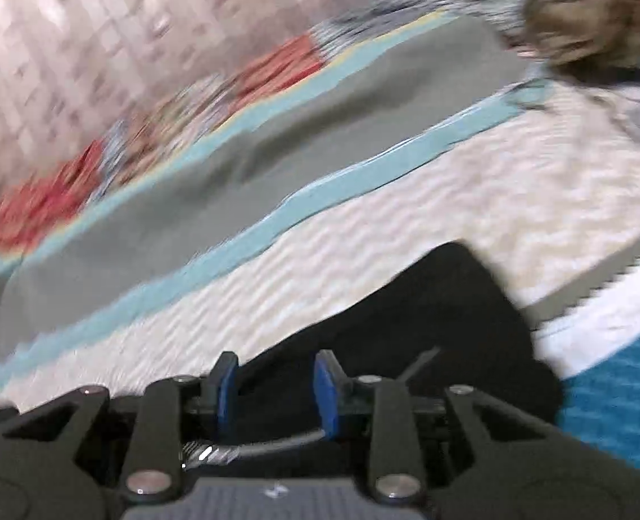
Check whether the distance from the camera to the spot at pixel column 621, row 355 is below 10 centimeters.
no

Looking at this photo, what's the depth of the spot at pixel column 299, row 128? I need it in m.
The distance between the lens and the spot at pixel column 299, row 128 is 0.716 meters.

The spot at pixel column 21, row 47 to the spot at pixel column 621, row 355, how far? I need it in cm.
Measured in 3D, the distance from the spot at pixel column 21, row 47 to the spot at pixel column 621, row 355 is 183.3 centimeters.

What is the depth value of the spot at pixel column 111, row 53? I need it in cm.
Relative to the camera, the spot at pixel column 111, row 53 sits at a depth of 125.5 centimeters.

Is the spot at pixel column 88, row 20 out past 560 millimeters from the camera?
yes

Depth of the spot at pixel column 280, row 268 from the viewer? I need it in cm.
From the viewpoint of this photo, the spot at pixel column 280, row 268 is 45.3 centimeters away.

